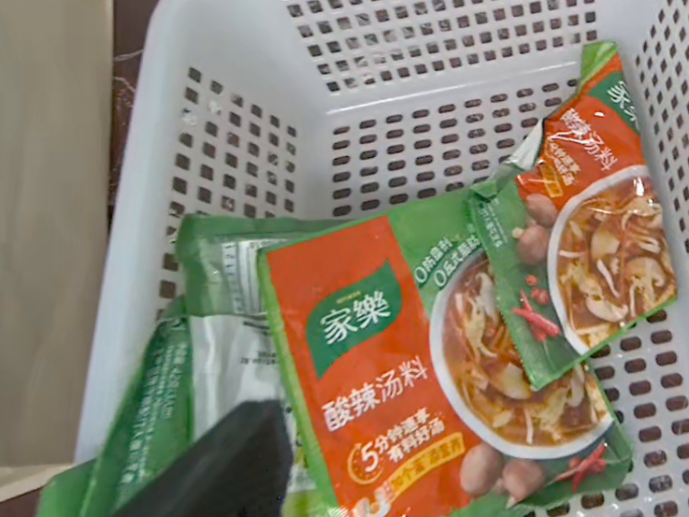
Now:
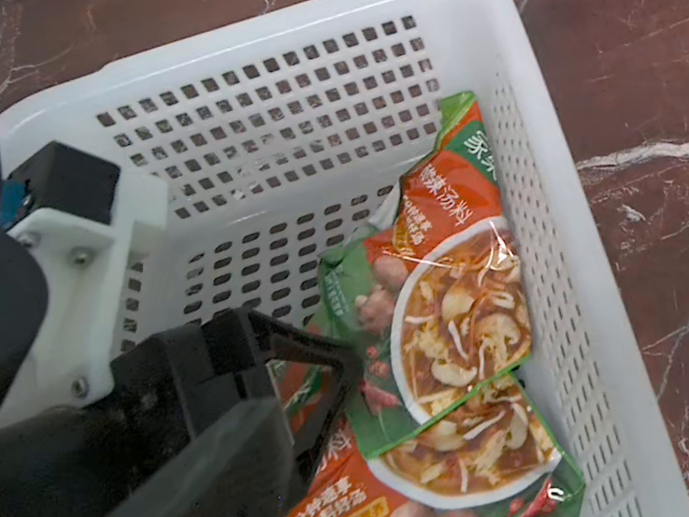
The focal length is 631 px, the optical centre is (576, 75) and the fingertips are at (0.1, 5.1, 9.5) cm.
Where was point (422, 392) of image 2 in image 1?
[579, 324]
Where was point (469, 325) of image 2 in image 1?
[619, 265]
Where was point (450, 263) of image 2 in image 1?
[596, 205]
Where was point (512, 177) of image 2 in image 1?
[656, 128]
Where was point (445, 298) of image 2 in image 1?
[593, 238]
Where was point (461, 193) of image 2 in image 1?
[606, 139]
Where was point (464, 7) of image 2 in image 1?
out of view
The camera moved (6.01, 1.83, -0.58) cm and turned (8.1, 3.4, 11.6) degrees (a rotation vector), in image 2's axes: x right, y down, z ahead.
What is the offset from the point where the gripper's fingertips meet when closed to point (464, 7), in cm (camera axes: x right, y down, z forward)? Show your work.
Match in image 1: out of view, so can't triangulate
Estimated depth ≈ 33.6 cm
Right of the camera ≈ -6.0 cm
Down from the camera ≈ -3.4 cm
From the fingertips = (right, down, depth) - fingertips = (-6.0, -3.4, 33.6) - (0.1, 5.1, 9.5) = (-6.1, -8.5, 24.1) cm
Would closing now pinch that exact spot? no
